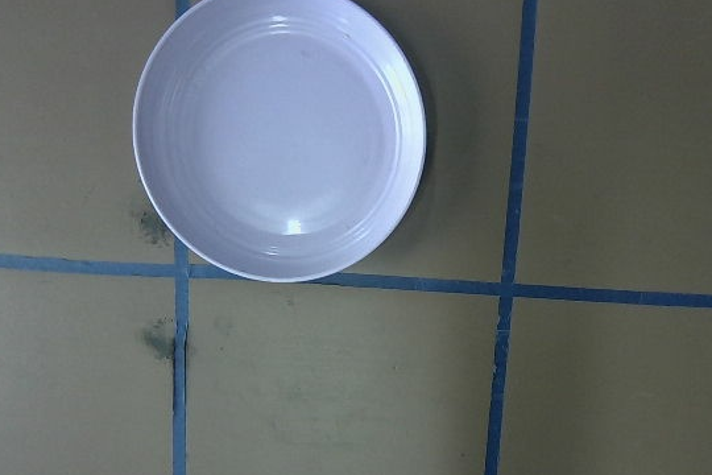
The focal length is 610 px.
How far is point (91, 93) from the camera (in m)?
0.434
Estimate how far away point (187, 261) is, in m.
0.450
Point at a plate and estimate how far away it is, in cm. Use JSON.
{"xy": [281, 127], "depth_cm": 43.2}
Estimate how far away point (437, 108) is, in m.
0.430
